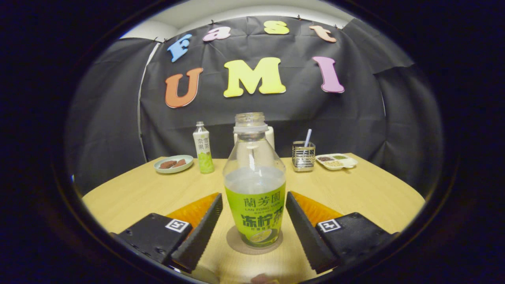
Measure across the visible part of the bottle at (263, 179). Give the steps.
Physical size ≈ 5.7 cm
Edges: (224, 181), (285, 179)
Size in pixels = √((285 - 224)² + (181 - 179)²) = 61 px
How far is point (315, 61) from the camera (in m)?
0.512
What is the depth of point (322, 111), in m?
0.568
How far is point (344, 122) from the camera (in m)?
0.562
